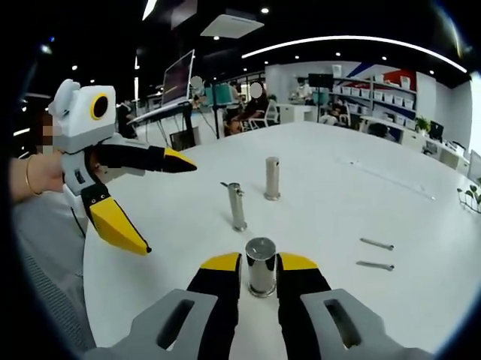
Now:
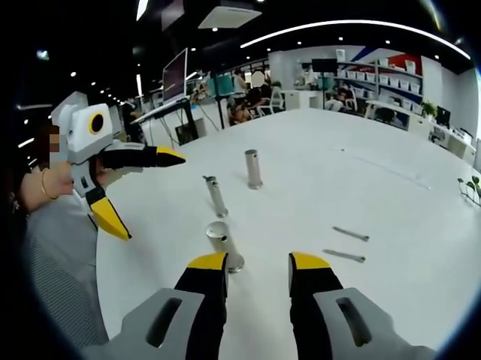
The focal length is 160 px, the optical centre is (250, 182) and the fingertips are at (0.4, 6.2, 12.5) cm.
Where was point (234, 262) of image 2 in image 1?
[266, 286]
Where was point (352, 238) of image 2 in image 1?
[378, 248]
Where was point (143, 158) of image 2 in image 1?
[146, 159]
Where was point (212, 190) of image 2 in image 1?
[233, 200]
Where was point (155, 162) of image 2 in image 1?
[160, 166]
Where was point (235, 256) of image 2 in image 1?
[268, 280]
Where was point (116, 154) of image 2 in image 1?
[116, 151]
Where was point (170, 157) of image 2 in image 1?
[178, 162]
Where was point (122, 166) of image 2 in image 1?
[121, 165]
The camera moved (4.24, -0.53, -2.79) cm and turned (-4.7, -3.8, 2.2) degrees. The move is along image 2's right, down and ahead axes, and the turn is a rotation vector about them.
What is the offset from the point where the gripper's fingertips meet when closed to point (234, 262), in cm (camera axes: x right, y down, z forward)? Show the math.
Match in image 1: (266, 286)
Lens distortion: too large to triangulate
Depth ~ 14.4 cm
Right of the camera ~ -1.7 cm
Down from the camera ~ 7.9 cm
Offset = (right, down, depth) - fingertips = (-1.7, 7.9, 14.4) - (0.4, 6.2, 12.5) = (-2.1, 1.7, 1.9) cm
Between the fingers? no
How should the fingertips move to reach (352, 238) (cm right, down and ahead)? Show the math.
Match in image 1: (378, 248)
Lens distortion: too large to triangulate
Depth ~ 15.9 cm
Right of the camera ~ 12.5 cm
Down from the camera ~ 6.9 cm
Offset = (right, down, depth) - fingertips = (12.5, 6.9, 15.9) - (0.4, 6.2, 12.5) = (12.1, 0.7, 3.4) cm
Between the fingers? no
